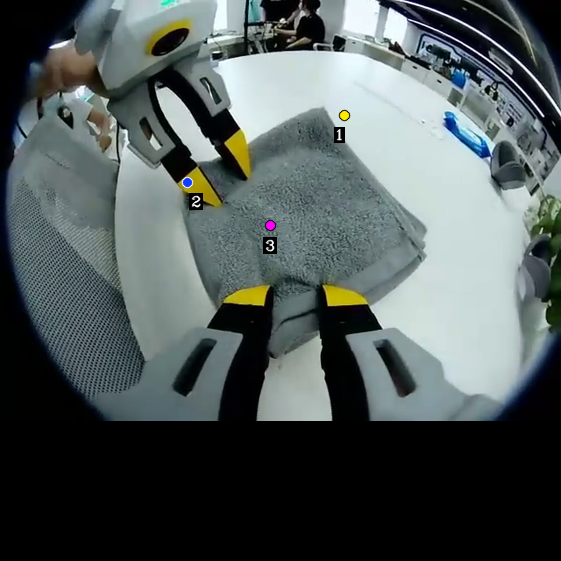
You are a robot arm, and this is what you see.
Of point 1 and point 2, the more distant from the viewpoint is point 1.
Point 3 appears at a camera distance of 6 in.
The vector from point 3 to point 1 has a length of 9 in.
